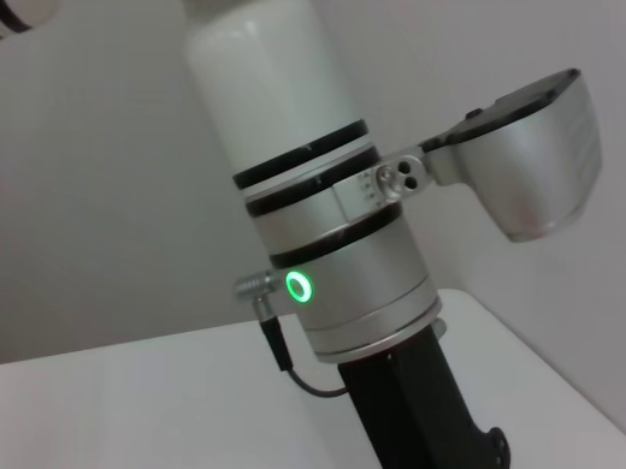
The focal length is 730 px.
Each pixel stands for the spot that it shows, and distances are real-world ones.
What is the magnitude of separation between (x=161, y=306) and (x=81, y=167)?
23.5cm

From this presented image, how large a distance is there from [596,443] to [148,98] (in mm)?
637

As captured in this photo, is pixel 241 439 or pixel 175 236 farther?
pixel 175 236

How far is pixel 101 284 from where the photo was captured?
1.055 meters

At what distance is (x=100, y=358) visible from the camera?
2.484ft

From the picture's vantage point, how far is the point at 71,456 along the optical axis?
623mm

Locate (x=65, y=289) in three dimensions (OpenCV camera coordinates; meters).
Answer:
(-0.353, 0.078, 1.060)

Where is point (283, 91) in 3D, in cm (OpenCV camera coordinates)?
(-1.3, -6.1, 31.2)

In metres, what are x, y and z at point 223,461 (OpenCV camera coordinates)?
(-0.073, 0.186, 0.609)

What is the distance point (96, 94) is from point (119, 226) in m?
0.188

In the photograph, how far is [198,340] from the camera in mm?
780

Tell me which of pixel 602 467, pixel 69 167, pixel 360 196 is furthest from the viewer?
pixel 69 167

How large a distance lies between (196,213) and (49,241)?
0.209 meters

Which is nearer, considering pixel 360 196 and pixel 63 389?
pixel 360 196

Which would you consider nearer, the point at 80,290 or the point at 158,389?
the point at 158,389

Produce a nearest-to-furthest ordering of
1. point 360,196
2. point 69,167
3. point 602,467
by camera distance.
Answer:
point 360,196 < point 602,467 < point 69,167

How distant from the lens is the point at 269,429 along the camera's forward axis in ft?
2.108

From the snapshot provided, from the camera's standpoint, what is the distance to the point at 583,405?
64.4cm

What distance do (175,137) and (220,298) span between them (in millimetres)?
254

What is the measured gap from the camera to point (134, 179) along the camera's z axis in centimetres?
97.2

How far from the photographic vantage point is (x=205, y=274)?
1.043m

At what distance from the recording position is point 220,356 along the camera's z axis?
75.2 cm
